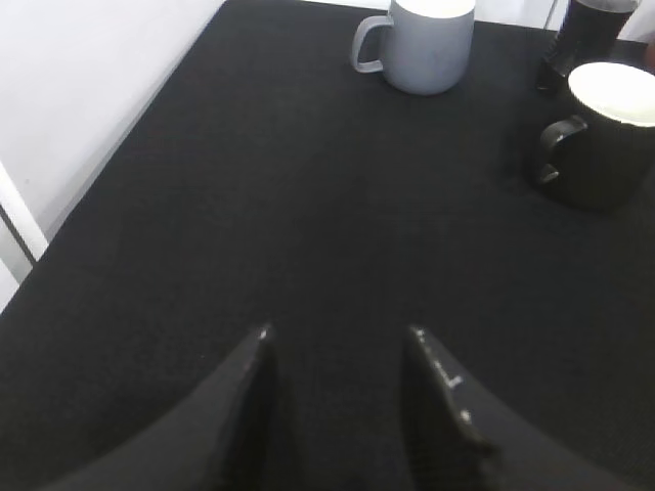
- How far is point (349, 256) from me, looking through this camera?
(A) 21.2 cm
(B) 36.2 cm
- (B) 36.2 cm
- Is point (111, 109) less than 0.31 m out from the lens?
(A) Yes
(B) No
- (B) No
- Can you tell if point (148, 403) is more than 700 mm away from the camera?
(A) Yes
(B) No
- (B) No
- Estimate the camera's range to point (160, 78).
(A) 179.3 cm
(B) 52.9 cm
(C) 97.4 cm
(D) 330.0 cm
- (B) 52.9 cm
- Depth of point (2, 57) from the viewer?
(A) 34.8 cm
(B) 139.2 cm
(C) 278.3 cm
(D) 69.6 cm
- (A) 34.8 cm
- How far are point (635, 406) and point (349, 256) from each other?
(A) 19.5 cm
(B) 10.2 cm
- (A) 19.5 cm
